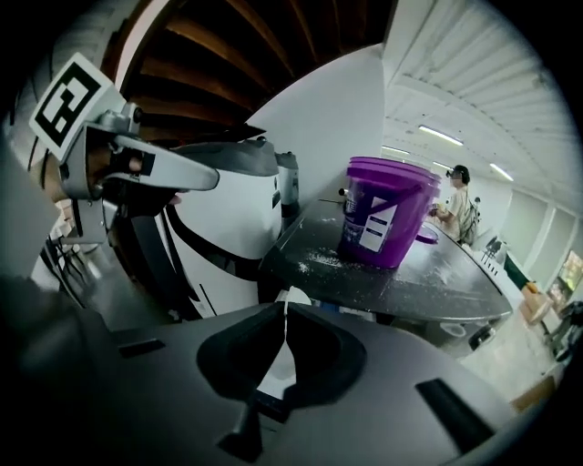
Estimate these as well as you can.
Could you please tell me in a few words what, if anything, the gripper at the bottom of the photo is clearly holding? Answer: Nothing clearly visible.
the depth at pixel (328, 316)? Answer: 8.0 centimeters.
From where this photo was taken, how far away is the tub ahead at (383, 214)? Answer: 17.1 centimeters.
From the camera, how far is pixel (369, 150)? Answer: 114.2 centimeters.
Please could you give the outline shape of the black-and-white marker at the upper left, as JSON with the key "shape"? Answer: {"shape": "square"}
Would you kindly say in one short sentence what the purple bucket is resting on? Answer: The purple bucket is on a dark tabletop.
